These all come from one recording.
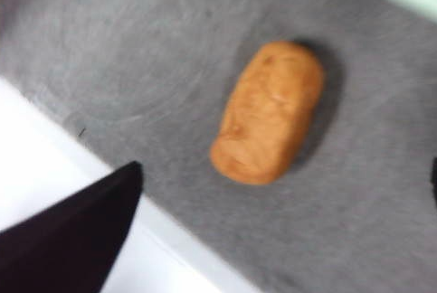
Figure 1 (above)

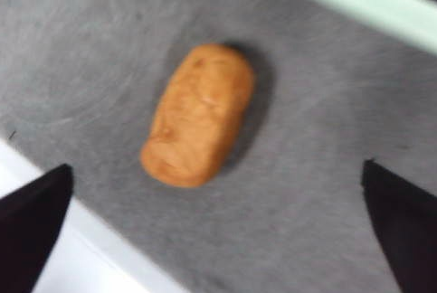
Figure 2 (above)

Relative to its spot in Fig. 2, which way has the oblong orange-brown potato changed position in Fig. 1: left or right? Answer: right
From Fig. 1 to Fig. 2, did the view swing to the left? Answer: no
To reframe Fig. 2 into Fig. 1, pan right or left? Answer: left
